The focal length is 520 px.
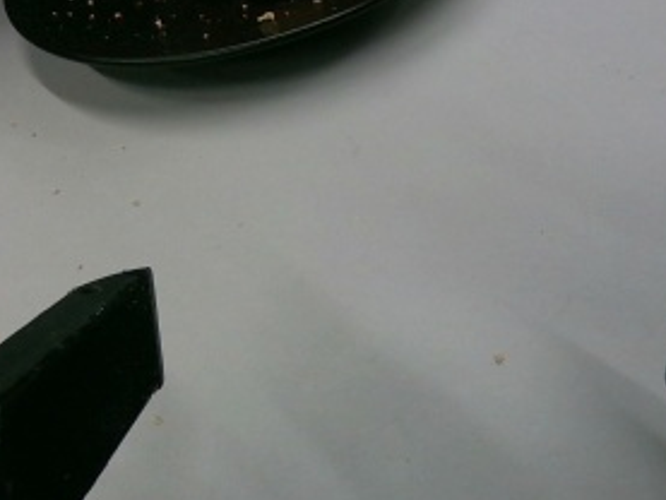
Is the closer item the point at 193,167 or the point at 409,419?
the point at 409,419

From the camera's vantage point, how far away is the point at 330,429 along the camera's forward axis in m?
0.119

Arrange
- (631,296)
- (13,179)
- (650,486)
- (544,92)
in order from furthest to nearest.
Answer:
(13,179), (544,92), (631,296), (650,486)

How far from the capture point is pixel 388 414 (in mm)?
118

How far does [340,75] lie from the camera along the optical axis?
0.616 feet

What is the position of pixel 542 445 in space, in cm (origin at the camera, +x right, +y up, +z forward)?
(4.4, -4.1, 10.8)

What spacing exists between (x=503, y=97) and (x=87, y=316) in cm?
14.2

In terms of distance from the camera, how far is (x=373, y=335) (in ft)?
0.425

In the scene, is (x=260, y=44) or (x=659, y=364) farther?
(x=260, y=44)

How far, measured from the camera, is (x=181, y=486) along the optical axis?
11.9 centimetres

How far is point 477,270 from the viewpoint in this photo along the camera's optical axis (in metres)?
0.134

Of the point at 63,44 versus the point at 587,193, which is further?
the point at 63,44

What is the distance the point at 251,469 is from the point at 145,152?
115 mm

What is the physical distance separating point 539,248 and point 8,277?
0.154 m

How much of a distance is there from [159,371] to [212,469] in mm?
42

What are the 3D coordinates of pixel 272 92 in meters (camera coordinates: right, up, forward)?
(-0.021, 0.057, 0.189)

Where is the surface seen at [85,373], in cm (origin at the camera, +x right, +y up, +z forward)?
(-3.2, -1.6, 7.0)

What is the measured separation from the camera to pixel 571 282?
0.127 meters

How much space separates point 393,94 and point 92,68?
0.129 m

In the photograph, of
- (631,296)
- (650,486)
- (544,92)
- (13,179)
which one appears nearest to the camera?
(650,486)

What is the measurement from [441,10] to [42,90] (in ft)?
0.535

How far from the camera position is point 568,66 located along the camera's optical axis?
16.8cm

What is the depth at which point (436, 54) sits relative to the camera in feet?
0.606
